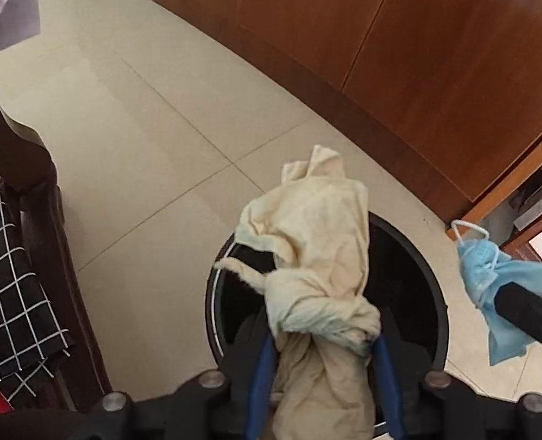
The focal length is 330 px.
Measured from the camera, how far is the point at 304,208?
0.121 meters

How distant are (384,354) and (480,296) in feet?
0.312

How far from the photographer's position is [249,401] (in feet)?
0.229

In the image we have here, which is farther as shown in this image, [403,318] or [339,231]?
[403,318]

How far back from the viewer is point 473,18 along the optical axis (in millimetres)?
400

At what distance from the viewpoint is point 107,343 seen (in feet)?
1.481

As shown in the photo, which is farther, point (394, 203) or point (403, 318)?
point (394, 203)

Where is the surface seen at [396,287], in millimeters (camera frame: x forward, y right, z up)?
(375, 151, -82)

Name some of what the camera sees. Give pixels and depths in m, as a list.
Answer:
- crumpled beige cloth [317, 292]: 0.099 m
- round black trash bin [420, 276]: 0.334 m
- tiled floor [160, 124]: 0.704 m

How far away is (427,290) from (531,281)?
21.0 cm

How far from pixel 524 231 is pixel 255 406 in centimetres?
72.4

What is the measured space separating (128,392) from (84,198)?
0.364 metres

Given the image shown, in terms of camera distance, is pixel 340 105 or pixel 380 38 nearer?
pixel 380 38

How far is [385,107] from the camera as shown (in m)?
0.642

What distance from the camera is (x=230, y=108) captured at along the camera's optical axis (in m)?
0.768

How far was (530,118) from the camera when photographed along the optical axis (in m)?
0.418

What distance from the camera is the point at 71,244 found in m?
0.523

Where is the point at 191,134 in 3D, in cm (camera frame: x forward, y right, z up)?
(70.3, -18.0, 18.7)
